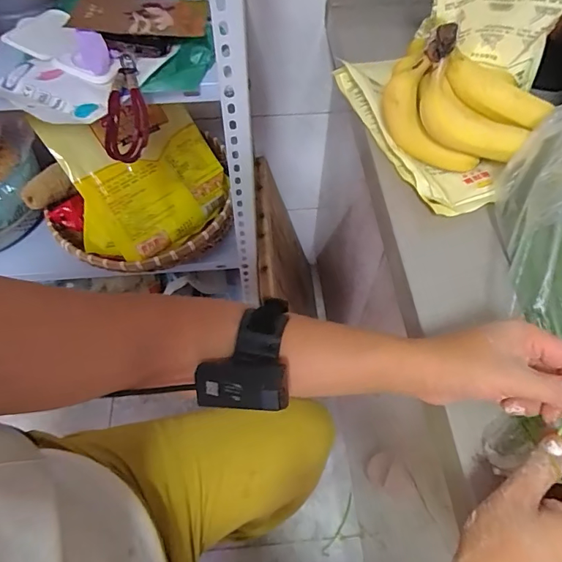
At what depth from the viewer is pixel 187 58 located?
532mm

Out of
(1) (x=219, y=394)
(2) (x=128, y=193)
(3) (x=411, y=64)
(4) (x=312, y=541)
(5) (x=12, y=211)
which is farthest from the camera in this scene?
(4) (x=312, y=541)

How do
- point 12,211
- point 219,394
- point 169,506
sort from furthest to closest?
point 12,211 > point 169,506 > point 219,394

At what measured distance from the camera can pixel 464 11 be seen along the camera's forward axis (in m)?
0.480

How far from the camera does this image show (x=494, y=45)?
0.509 metres

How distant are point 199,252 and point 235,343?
1.456ft

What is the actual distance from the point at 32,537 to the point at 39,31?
53.7cm

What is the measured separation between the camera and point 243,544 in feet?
3.244

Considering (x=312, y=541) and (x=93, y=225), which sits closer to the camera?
(x=93, y=225)

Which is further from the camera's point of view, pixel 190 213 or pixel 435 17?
pixel 190 213

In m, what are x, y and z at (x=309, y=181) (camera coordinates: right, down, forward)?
(0.072, -0.248, 1.085)

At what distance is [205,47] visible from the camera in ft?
1.750

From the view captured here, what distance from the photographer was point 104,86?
489 millimetres

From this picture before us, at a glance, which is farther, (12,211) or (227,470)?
(12,211)

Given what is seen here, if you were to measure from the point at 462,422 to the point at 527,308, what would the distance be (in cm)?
11.8

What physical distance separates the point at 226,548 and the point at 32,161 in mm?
913

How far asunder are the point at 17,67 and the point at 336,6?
1.696 feet

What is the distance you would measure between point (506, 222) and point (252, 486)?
43.3cm

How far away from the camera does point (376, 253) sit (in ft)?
2.287

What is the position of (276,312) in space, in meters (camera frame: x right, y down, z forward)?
(-0.004, 0.026, 0.368)

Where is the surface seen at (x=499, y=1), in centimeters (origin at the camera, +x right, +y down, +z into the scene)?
(23.9, -30.6, 47.4)

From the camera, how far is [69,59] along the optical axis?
499 millimetres

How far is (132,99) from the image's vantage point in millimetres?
499
